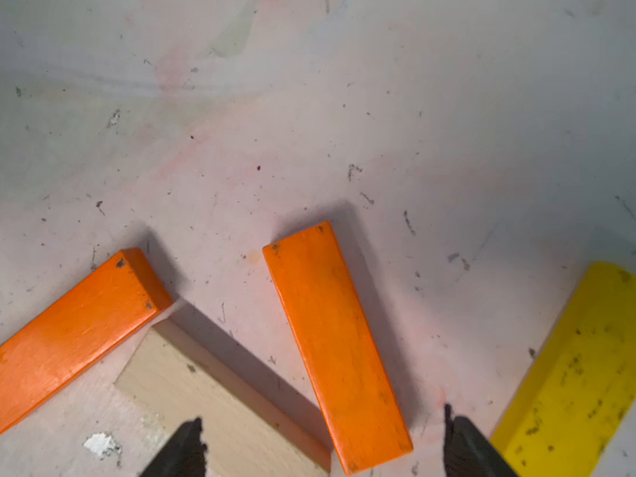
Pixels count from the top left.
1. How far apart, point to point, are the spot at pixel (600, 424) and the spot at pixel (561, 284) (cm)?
My estimate is 4.9cm.
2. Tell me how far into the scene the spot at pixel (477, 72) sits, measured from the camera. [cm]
Somewhere near 16.3cm.
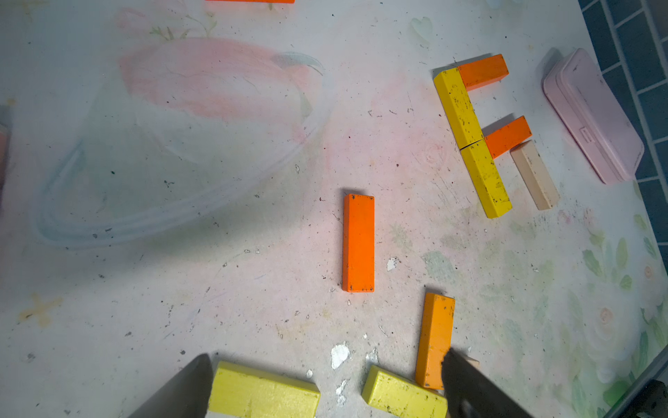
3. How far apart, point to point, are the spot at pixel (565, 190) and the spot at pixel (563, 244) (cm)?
My estimate is 7.8cm.
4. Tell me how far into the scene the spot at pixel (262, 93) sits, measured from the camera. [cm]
Somewhere near 22.7cm.
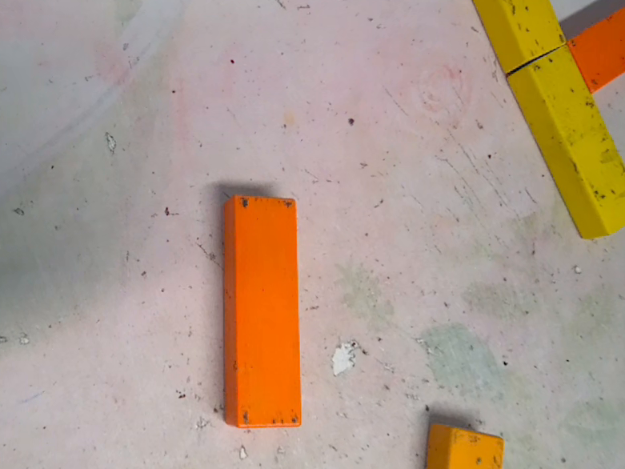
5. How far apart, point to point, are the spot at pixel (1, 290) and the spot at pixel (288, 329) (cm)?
My estimate is 11.5cm.
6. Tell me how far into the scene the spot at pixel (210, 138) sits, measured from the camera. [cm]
Somewhere near 23.4cm.
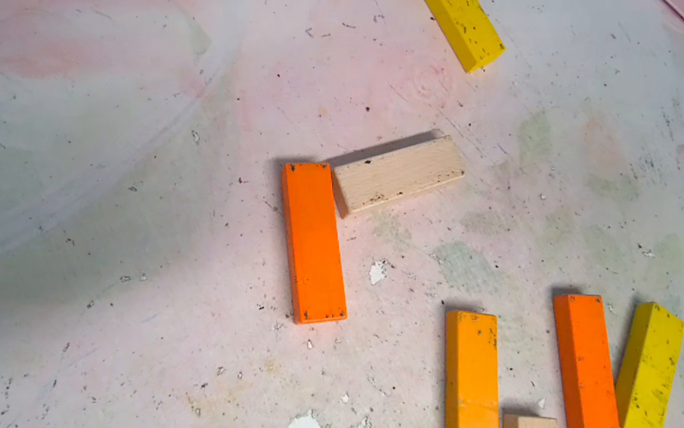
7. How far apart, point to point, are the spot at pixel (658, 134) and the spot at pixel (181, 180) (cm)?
My estimate is 37.8cm.
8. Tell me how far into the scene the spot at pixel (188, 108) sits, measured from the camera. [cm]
Somewhere near 27.7cm.
